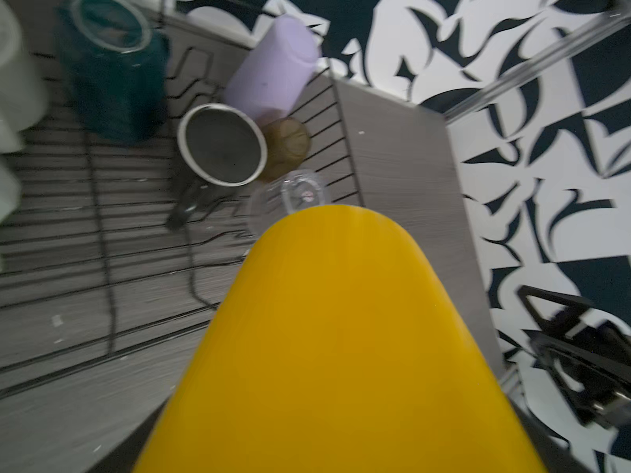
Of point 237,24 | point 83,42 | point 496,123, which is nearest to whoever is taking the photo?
point 83,42

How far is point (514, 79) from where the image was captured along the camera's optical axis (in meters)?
0.692

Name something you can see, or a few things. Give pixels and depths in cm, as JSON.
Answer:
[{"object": "yellow mug", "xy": [335, 349], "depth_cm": 6.0}]

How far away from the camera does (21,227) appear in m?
0.258

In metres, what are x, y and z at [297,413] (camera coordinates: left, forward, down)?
(0.003, 0.052, 0.031)

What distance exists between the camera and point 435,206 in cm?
67.5

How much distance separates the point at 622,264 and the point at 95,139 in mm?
994

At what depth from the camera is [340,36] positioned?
0.502 metres

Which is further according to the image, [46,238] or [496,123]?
[496,123]

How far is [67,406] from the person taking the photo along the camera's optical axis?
257 millimetres

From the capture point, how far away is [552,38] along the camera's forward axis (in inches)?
23.21

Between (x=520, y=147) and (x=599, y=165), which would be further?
(x=520, y=147)

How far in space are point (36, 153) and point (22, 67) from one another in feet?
0.287

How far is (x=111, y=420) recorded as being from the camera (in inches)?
10.68

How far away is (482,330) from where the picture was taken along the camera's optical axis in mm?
683

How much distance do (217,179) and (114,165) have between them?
15.0 centimetres

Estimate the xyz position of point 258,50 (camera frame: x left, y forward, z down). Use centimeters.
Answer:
(6.5, 30.2, -20.1)

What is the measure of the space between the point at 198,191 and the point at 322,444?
0.772 feet
